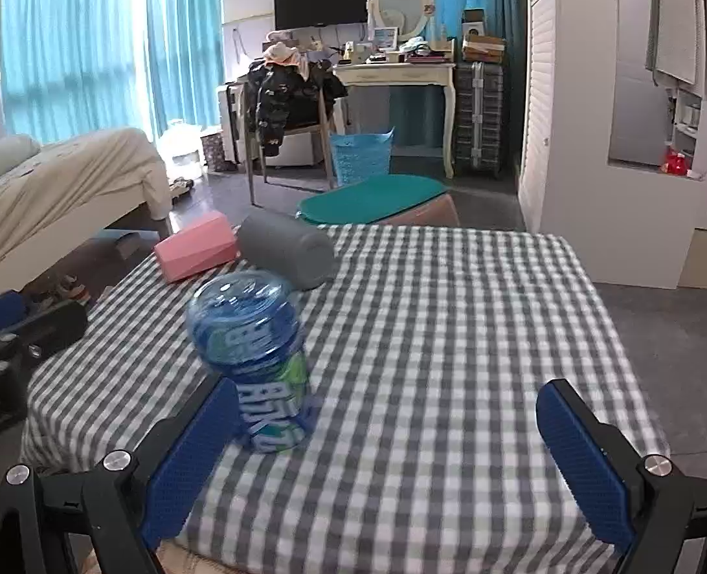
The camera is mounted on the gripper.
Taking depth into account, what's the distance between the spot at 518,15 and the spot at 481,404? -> 2.64 m
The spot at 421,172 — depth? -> 2.44 m
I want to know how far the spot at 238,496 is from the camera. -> 0.23 m
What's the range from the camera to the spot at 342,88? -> 2.07 m
